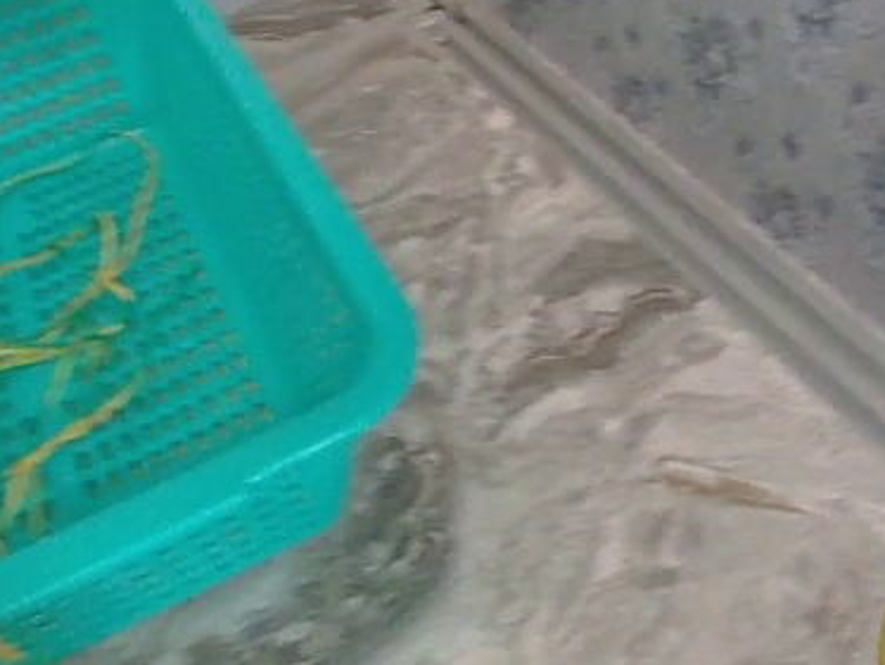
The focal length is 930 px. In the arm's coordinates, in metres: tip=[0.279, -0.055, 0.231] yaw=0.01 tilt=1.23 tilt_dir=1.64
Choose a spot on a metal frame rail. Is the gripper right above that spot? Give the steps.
Metal frame rail: pixel (727, 236)
Where the gripper would land: below the picture
Gap right in the picture: about 0.115 m
Gap up in the picture: about 0.300 m
Picture right, in the arm's axes = (cos(yaw), sin(yaw)) = (cos(0.01), sin(0.01)) = (1.000, 0.010)
Picture up, in the arm's axes = (-sin(yaw), cos(yaw)) = (-0.010, 1.000)
Move = gap right * picture right + gap up * picture up = 0.115 * (1.000, 0.010) + 0.300 * (-0.010, 1.000) = (0.112, 0.301) m
Goal = tip + move = (0.279, -0.055) + (0.112, 0.301) = (0.391, 0.246) m
Length of the move = sqrt(0.112^2 + 0.301^2) = 0.321 m
Lined up (within 0.02 m)? 0.321 >= 0.02, so no
